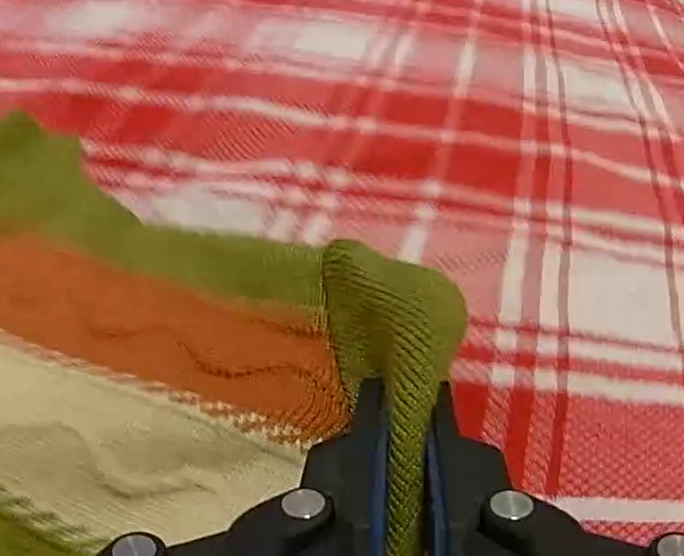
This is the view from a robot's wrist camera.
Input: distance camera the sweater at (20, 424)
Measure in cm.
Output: 10.4 cm.
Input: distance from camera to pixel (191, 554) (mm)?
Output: Looks like 71 mm.
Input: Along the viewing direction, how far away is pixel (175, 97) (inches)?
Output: Roughly 10.2 in.
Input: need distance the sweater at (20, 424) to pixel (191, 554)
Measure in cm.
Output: Roughly 6.0 cm in a straight line.
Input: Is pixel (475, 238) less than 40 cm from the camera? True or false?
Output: True
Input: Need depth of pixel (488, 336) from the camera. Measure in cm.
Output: It's 17.3 cm away.
